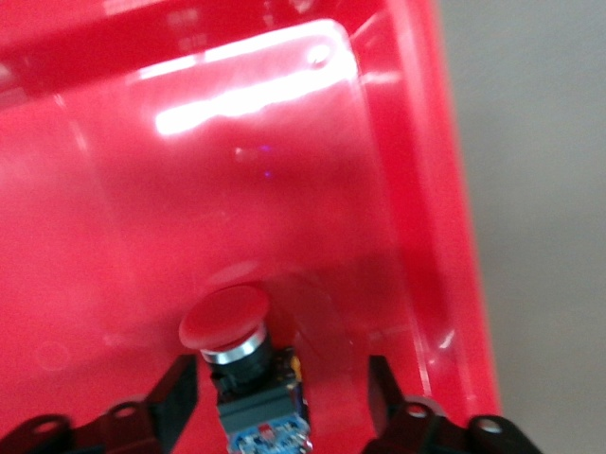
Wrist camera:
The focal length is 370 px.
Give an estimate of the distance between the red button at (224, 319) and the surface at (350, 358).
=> 71 mm
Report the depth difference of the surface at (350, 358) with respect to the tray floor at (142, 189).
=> 30 mm
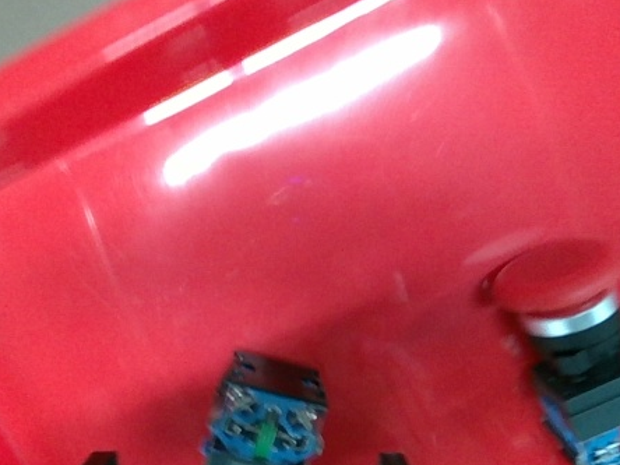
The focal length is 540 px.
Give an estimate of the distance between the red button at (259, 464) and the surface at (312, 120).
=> 110 mm
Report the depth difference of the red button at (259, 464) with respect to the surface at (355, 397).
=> -37 mm
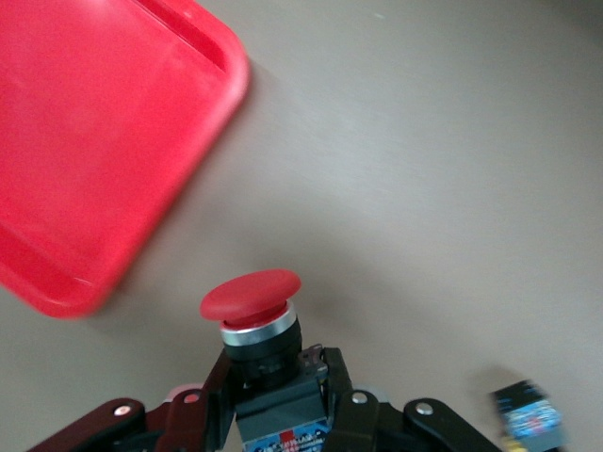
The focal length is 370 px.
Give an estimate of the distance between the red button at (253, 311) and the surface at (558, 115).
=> 278 mm
